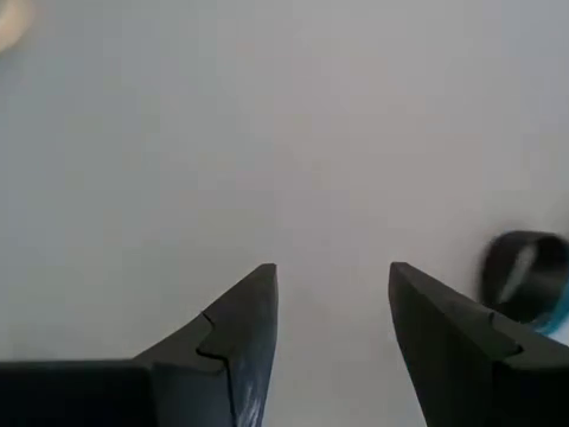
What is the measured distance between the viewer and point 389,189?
0.653 ft

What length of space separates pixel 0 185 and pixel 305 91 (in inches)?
6.31

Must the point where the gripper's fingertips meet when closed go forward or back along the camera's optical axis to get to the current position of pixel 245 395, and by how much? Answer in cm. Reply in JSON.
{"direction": "back", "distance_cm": 3.5}

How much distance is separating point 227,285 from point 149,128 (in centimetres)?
8.8

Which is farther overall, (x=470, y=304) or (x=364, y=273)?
(x=364, y=273)

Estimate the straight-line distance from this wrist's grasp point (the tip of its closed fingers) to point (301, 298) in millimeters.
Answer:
96

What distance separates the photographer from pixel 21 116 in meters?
0.195

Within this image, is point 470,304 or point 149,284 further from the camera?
point 149,284

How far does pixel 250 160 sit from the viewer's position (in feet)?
0.648

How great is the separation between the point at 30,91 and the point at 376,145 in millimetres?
176

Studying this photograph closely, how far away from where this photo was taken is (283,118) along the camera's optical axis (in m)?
0.197

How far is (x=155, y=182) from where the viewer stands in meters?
0.198

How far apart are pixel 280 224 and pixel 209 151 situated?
5.2 centimetres

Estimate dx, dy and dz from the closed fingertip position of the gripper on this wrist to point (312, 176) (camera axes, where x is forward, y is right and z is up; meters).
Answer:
(0.090, 0.000, 0.038)

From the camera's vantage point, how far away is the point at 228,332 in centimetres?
6.7

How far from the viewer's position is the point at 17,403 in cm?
3.8

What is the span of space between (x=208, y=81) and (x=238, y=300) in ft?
0.476

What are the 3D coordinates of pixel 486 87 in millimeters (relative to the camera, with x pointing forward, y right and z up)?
(197, 106, 66)

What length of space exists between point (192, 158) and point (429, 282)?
0.141m

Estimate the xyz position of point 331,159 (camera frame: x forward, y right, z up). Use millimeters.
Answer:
(198, 24, 28)

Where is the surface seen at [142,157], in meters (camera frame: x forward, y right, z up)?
(0.197, -0.071, 0.028)

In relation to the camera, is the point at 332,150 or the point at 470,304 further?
the point at 332,150

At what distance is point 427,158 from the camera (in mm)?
199

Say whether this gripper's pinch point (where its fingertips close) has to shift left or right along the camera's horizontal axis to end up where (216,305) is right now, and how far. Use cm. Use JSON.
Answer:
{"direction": "left", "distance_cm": 2.8}

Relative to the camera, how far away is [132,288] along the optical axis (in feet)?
0.656
